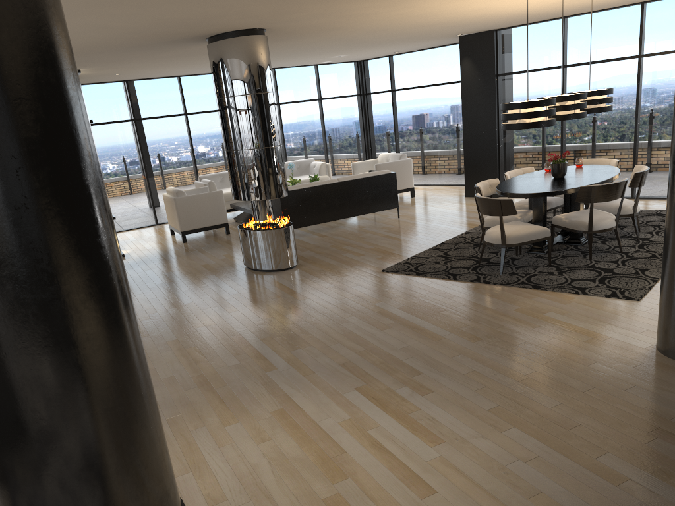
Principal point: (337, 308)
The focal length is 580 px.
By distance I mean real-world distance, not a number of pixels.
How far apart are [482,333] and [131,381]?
315cm

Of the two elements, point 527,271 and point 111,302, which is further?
point 527,271

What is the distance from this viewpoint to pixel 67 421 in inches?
82.8

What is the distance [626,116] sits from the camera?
28.5 ft

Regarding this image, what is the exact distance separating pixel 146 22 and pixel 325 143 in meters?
7.90

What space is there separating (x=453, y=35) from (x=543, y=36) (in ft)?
4.69

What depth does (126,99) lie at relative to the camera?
431 inches

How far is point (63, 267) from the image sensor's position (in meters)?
1.96

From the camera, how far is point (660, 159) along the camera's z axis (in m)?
8.57

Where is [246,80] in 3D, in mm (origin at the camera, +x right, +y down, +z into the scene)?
(-1013, -2533, 6460)

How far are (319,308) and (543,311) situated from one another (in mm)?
2069

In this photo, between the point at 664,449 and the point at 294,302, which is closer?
the point at 664,449

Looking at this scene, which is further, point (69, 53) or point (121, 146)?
point (121, 146)

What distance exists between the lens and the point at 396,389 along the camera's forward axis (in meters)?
3.93

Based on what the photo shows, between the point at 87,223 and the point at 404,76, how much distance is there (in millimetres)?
11494

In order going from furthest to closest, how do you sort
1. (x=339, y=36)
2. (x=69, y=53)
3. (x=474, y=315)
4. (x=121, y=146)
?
(x=121, y=146), (x=339, y=36), (x=474, y=315), (x=69, y=53)

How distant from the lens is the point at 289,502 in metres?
2.92

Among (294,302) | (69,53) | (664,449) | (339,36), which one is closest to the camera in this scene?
(69,53)

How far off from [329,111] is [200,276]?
6.87 m

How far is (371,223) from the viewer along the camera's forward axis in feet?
31.0

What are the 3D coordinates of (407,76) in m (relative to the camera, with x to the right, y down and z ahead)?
(1.47, -4.88, 12.22)

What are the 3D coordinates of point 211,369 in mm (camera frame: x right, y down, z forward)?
(-997, 478, 4596)

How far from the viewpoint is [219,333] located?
17.6 ft
